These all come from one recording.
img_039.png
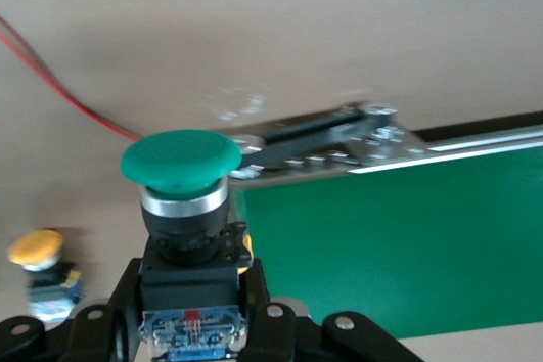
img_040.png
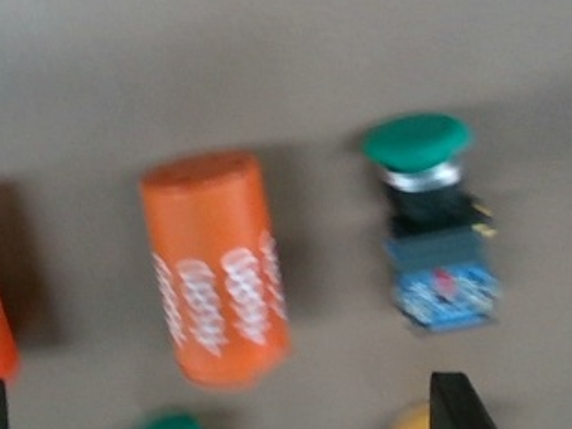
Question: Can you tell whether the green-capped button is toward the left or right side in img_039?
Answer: left

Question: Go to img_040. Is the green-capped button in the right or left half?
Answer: right

